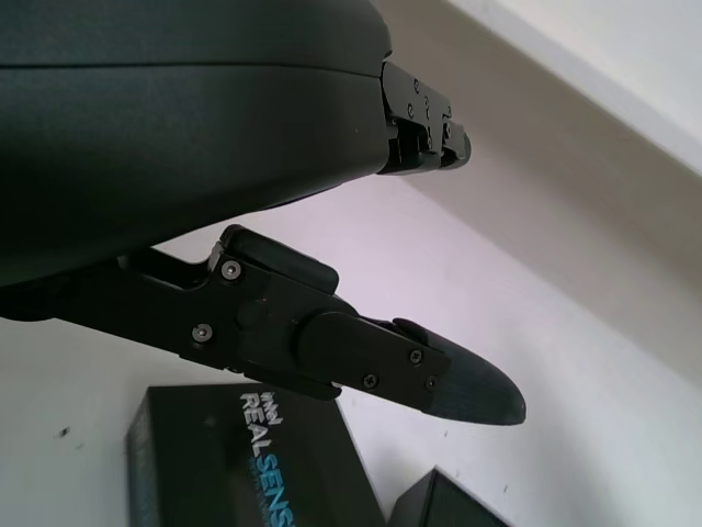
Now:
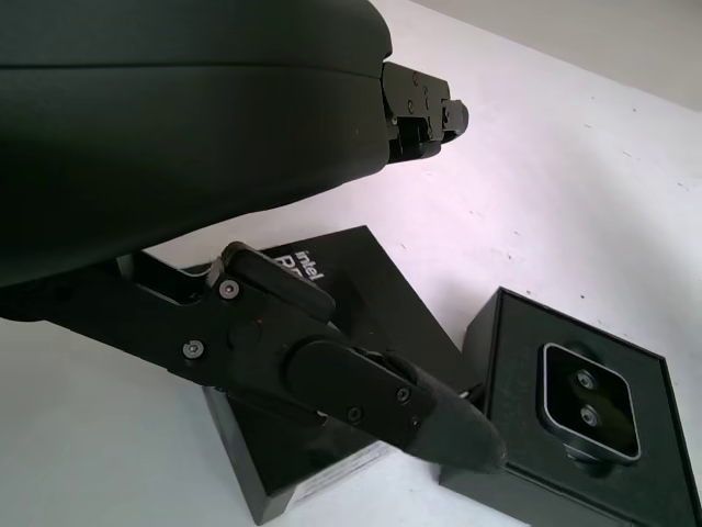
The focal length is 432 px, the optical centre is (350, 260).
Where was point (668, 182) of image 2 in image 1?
[585, 391]
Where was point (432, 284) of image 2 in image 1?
[374, 448]
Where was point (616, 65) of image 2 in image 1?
[551, 278]
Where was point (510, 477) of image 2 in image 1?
out of view
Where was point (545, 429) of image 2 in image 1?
out of view
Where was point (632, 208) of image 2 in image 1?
[555, 408]
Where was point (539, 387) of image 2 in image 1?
out of view
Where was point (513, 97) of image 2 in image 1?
[467, 286]
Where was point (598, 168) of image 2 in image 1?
[529, 365]
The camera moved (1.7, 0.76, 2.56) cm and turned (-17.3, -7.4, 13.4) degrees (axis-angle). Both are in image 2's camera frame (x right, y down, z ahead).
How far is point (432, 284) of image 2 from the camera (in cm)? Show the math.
In image 1: (374, 448)
Lens distortion: small
Corrected for the turn = (374, 448) rotated by (17.3, 7.4, -13.4) degrees = (453, 294)
Disparity in x = 453 - 432 = 21 px
Pixels from centre = 453 - 350 = 103 px
Depth = (focal length * move right - pixels from centre * move ahead) / disparity = (432 * 1.7 - 103 * 2.56) / 21 = (734.4 - 263.68) / 21 = 470.72 / 21 = 22.4 cm
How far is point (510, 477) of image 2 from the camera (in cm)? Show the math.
In image 1: out of view, so can't triangulate
Estimated depth: about 14.1 cm
